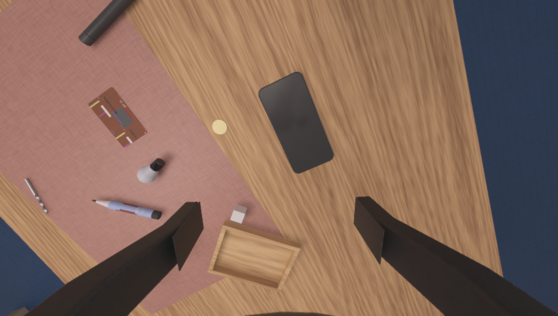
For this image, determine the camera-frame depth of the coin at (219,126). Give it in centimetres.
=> Somewhere near 34.5 cm.
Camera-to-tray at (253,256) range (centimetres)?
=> That's 41.9 cm.
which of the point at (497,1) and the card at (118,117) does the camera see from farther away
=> It would be the point at (497,1).
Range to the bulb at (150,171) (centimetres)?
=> That's 34.4 cm.
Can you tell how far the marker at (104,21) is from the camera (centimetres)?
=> Maybe 29.0 cm.
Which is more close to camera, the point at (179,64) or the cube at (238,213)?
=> The closer one is the point at (179,64).
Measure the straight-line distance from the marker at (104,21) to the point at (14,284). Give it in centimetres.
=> I'd say 210.5 cm.
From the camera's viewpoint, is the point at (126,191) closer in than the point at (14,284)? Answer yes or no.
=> yes
